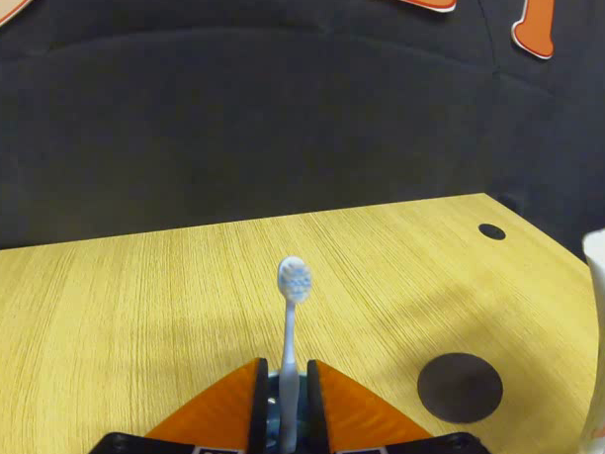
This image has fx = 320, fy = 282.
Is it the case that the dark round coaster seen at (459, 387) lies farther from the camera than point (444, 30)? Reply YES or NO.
NO.

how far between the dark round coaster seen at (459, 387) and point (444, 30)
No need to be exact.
Approx. 53 cm.

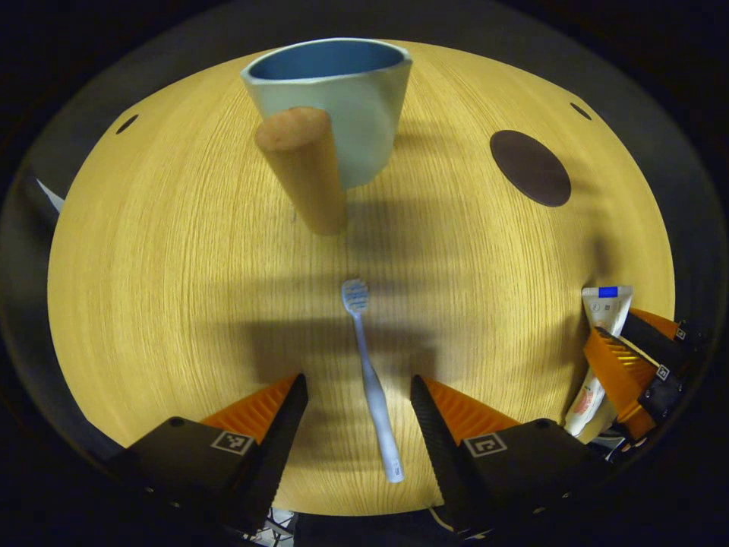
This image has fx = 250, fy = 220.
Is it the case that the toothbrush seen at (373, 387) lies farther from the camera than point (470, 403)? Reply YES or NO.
YES.

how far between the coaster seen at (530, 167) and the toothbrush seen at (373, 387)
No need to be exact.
Approx. 23 cm.

